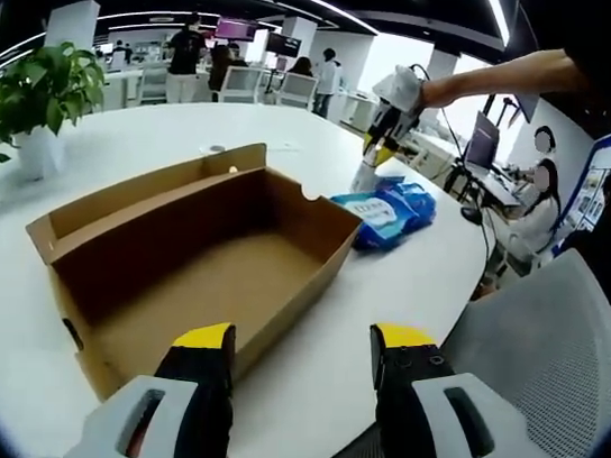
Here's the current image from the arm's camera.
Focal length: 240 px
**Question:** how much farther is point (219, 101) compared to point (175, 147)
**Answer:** about 1777 mm

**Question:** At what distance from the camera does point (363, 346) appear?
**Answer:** about 237 mm

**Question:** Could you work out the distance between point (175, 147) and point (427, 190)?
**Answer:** about 753 mm

